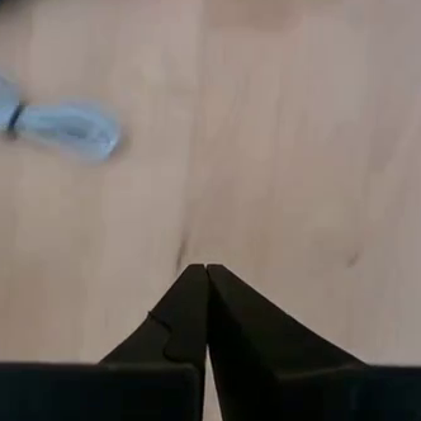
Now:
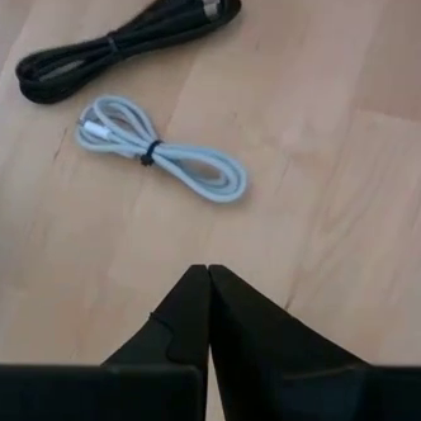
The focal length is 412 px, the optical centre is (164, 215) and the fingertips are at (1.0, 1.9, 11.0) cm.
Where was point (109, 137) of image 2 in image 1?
out of view
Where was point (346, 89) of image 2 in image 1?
[195, 9]
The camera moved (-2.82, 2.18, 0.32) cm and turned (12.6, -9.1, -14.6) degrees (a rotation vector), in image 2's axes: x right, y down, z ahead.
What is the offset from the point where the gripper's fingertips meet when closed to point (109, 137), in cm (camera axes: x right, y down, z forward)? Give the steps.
Match in image 1: out of view, so can't triangulate
Depth: about 25.2 cm
Right of the camera = (x - centre x) * depth / focal length = (109 - 164) * 25.2 / 412 = -3.4 cm
Down from the camera = (y - centre y) * depth / focal length = (137 - 215) * 25.2 / 412 = -4.8 cm
Offset = (right, down, depth) - fingertips = (-3.4, -4.8, 25.2) - (1.0, 1.9, 11.0) = (-4.4, -6.7, 14.2) cm
Between the fingers? no
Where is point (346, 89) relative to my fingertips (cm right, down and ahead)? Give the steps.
Match in image 1: (195, 9)
Lens distortion: small
Corrected for the turn = (195, 9) rotated by (-12.6, 9.1, 14.6) degrees = (295, 129)
Shift in x = 295 - 346 = -51 px
Pixels from centre = 295 - 164 = 131 px
Depth = (focal length * move right - pixels from centre * move ahead) / shift = (412 * (-2.82) - 131 * 0.32) / (-51) = (-1161.84 - 41.92) / (-51) = -1203.76 / (-51) = 23.6 cm
Right of the camera: about 10.5 cm
Down from the camera: about -7.3 cm
Offset = (right, down, depth) - fingertips = (10.5, -7.3, 23.6) - (1.0, 1.9, 11.0) = (9.5, -9.2, 12.6) cm
Between the fingers? no
